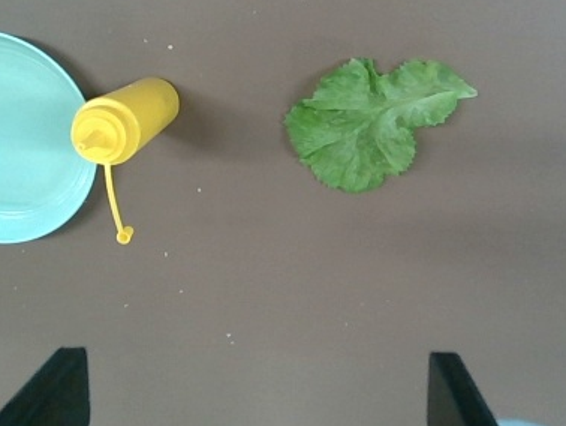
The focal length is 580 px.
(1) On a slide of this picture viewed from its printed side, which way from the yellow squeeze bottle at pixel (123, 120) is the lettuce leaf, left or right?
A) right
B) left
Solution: A
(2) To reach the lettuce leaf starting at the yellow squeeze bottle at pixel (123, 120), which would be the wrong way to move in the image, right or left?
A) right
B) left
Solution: B
